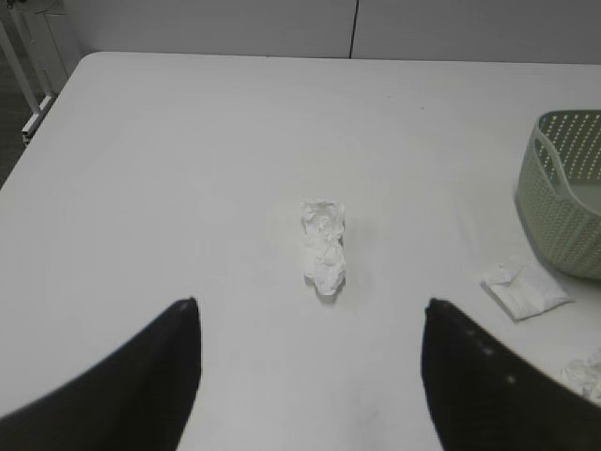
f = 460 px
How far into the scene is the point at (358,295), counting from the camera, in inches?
16.4
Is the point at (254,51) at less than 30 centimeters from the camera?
Nope.
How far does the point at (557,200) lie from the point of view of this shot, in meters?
0.404
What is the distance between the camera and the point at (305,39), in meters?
0.689
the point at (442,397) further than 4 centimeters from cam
Yep.
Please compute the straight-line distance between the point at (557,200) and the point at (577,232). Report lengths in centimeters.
3.2
